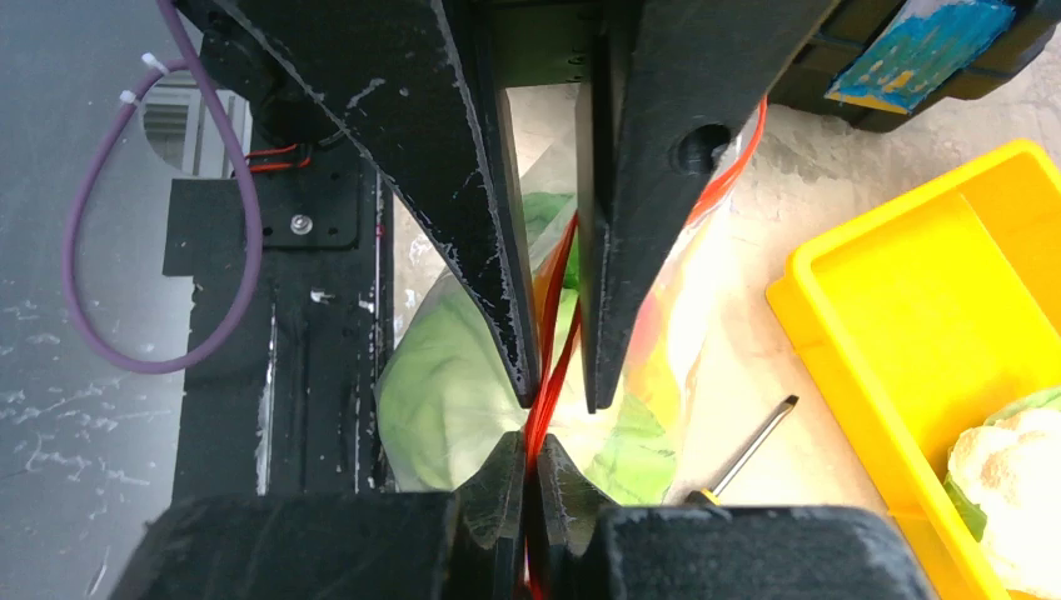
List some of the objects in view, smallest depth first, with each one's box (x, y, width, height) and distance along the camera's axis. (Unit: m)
white cauliflower: [946, 408, 115, 192], 0.329 m
yellow plastic bin: [767, 141, 294, 459], 0.424 m

